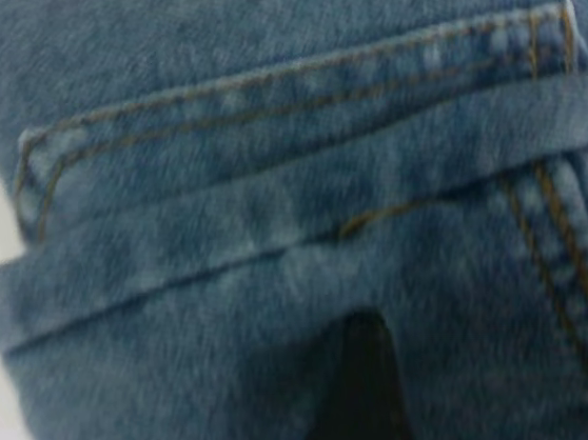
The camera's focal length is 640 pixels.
camera-to-surface at (333,245) distance (mm) = 130
measured depth of the surface at (370,357) (mm) = 106
closer to camera (the surface at (395,163) vs the surface at (3,246)) = surface at (395,163)
depth reading for the surface at (312,110) (mm) = 138
viewer distance to the surface at (110,154) (mm) = 137
the surface at (300,376) range from camera (mm) = 126
